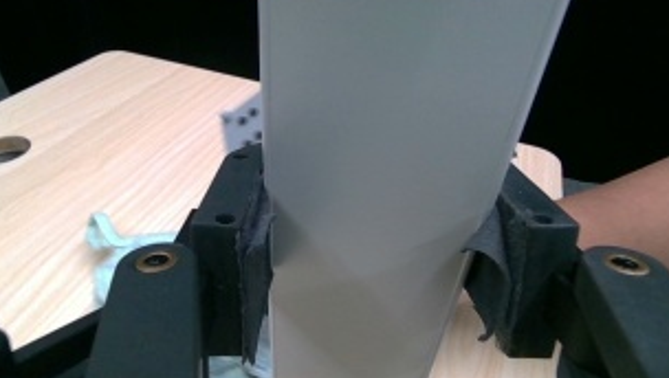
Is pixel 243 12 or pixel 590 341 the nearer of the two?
pixel 590 341

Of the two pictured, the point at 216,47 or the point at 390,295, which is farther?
the point at 216,47

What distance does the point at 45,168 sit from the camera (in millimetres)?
437

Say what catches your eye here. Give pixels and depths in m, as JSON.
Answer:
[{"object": "stem", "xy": [386, 117], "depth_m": 0.072}]

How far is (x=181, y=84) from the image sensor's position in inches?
23.19

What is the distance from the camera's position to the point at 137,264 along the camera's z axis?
70mm

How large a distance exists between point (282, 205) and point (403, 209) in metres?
0.022

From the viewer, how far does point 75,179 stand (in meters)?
0.429

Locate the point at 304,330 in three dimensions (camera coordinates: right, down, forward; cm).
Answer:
(-0.7, 3.2, 11.1)

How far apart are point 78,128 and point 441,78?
516 millimetres

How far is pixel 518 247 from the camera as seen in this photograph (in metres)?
0.080

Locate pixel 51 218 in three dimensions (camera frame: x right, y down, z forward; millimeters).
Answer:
(-232, 24, 386)

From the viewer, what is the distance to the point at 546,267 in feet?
0.258

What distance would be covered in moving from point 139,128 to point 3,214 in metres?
0.159

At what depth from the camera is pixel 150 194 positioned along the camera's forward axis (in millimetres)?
420

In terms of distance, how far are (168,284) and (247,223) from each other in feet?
0.060

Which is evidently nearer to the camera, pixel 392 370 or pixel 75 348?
pixel 75 348

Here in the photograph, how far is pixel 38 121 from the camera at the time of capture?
0.499 meters
